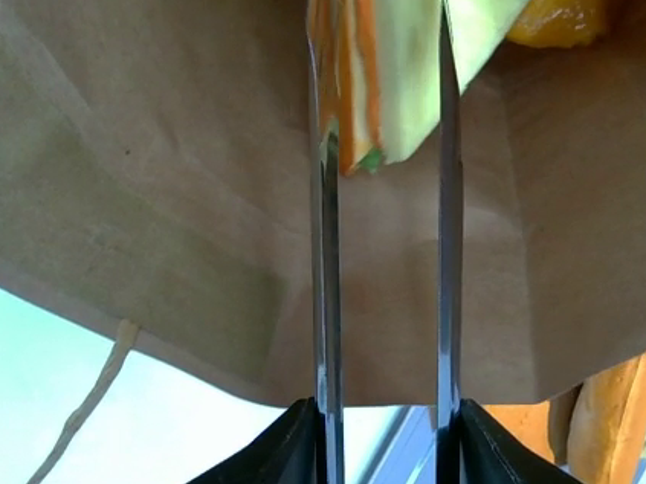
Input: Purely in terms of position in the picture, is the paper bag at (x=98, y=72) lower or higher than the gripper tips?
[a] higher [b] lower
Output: a
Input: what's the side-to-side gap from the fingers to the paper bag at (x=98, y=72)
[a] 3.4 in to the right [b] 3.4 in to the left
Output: b
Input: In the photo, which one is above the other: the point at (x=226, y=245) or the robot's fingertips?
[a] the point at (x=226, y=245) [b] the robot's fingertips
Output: a
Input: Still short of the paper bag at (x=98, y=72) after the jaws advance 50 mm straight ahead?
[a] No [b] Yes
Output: b
